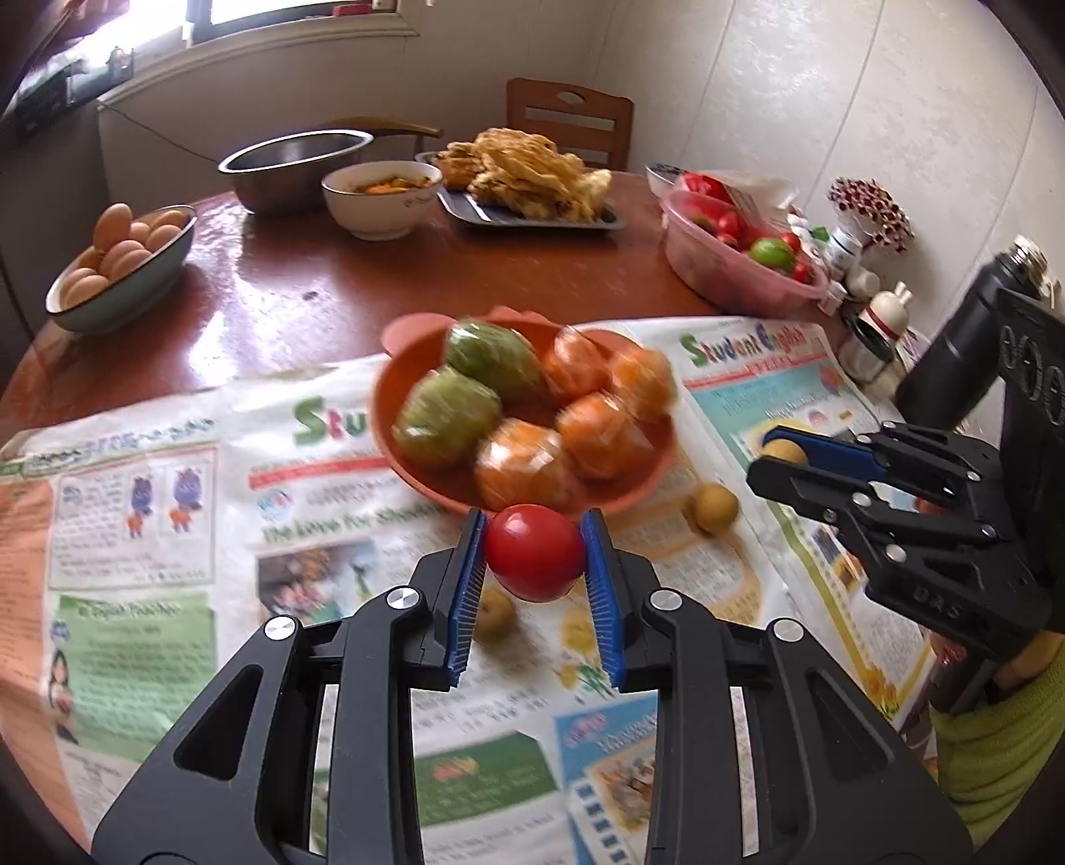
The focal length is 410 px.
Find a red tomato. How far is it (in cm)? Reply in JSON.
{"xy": [534, 551], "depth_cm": 10.4}
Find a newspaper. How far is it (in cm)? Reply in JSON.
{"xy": [238, 497], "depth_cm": 16.4}
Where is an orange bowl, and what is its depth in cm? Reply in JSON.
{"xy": [452, 488], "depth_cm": 17.8}
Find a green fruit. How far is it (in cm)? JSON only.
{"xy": [774, 253], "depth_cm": 32.8}
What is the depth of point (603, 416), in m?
0.190
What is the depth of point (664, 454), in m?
0.204
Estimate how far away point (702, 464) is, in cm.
23.8
